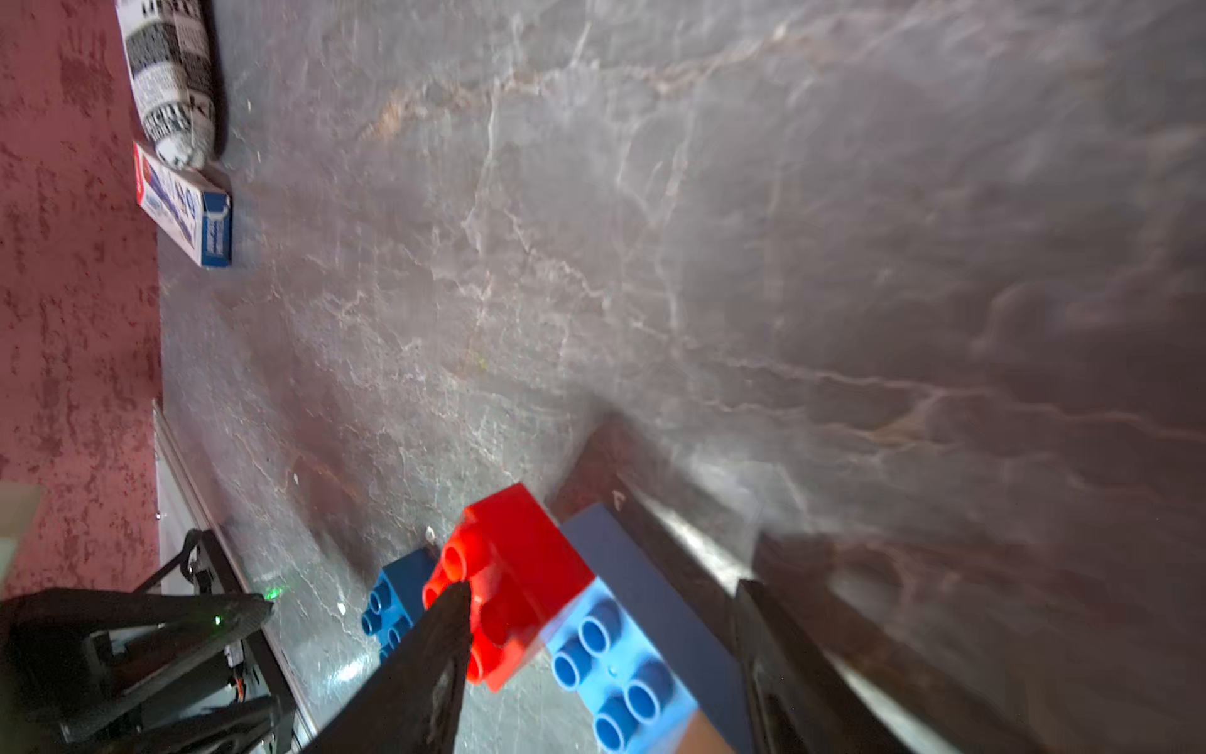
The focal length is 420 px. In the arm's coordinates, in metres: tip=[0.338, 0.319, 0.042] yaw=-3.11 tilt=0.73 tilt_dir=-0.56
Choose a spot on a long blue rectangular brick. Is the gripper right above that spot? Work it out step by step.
Long blue rectangular brick: at (620, 658)
Spot straight below the gripper: (631, 583)
Gap right in the picture: about 0.000 m
Gap up in the picture: about -0.016 m
Picture right, in the arm's axes = (cos(yaw), sin(yaw)) = (cos(-3.11), sin(-3.11)) = (-1.000, -0.032)
Picture up, in the arm's axes = (-sin(yaw), cos(yaw)) = (0.032, -1.000)
Move = gap right * picture right + gap up * picture up = 0.000 * (-1.000, -0.032) + (-0.016) * (0.032, -1.000) = (-0.001, 0.016) m
Goal = tip + move = (0.338, 0.319) + (-0.001, 0.016) = (0.337, 0.335) m
Distance to move = sqrt((-0.001)^2 + 0.016^2) = 0.016 m
Lined up (within 0.02 m)? 0.016 < 0.02, so yes
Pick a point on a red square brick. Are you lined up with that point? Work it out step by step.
Red square brick: at (522, 555)
Spot straight below the gripper: (631, 583)
Gap right in the picture: about -0.022 m
Gap up in the picture: about 0.006 m
Picture right, in the arm's axes = (cos(yaw), sin(yaw)) = (cos(-3.11), sin(-3.11)) = (-1.000, -0.032)
Picture up, in the arm's axes = (-sin(yaw), cos(yaw)) = (0.032, -1.000)
Move = gap right * picture right + gap up * picture up = -0.022 * (-1.000, -0.032) + 0.006 * (0.032, -1.000) = (0.022, -0.005) m
Goal = tip + move = (0.338, 0.319) + (0.022, -0.005) = (0.360, 0.314) m
Distance to move = sqrt(0.022^2 + (-0.005)^2) = 0.023 m
Lined up (within 0.02 m)? 0.023 >= 0.02, so no
